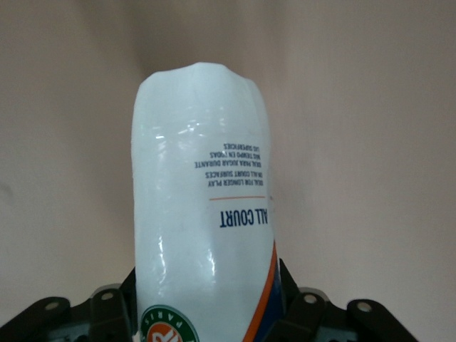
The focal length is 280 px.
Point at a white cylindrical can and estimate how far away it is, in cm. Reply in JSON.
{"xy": [208, 281], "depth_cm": 10.6}
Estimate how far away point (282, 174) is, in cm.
27.0
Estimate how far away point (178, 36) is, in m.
0.21
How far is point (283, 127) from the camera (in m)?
0.24
